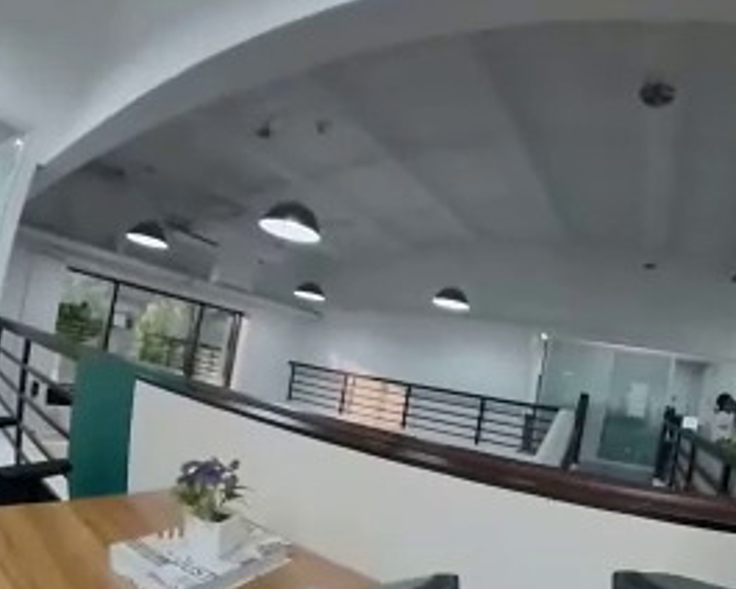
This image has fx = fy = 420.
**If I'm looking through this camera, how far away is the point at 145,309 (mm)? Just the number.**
6364

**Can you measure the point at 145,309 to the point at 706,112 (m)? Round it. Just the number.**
7.11

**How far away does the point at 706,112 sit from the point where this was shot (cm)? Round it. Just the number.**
242

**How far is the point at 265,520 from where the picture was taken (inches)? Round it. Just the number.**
33

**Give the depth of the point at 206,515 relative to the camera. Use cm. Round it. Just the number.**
61

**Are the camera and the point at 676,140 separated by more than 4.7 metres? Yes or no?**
no

